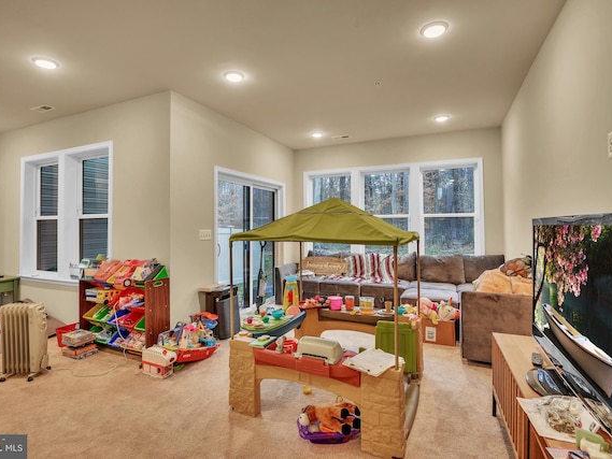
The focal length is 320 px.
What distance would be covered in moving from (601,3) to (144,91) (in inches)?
141

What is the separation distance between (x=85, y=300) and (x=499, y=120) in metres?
5.62

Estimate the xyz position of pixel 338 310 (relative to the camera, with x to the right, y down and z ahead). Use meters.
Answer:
(0.29, 0.74, 2.96)

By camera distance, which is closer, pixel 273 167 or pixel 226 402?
pixel 226 402

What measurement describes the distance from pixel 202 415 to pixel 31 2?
113 inches

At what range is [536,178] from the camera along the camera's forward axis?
9.58ft

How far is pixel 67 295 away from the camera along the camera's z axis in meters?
3.95

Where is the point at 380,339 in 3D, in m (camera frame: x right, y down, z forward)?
(0.55, 0.82, 2.43)

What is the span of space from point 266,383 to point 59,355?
2238 millimetres

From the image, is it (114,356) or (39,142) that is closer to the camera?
(114,356)

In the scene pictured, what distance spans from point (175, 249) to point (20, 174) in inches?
118

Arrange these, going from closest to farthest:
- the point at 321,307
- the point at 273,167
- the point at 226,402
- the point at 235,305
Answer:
1. the point at 226,402
2. the point at 321,307
3. the point at 235,305
4. the point at 273,167

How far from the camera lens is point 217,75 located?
3010 mm

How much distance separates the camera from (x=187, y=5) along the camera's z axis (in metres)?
2.06

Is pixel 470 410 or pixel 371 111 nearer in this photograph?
pixel 470 410

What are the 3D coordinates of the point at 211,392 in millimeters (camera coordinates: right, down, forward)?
(-735, 1265, 2485)

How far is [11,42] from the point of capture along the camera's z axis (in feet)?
7.80

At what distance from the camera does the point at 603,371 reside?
1.12 meters

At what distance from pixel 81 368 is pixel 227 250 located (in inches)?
77.6

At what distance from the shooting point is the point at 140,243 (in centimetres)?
344

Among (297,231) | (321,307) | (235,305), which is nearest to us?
(297,231)

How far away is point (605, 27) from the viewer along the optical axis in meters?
1.65

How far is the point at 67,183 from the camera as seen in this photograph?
156 inches
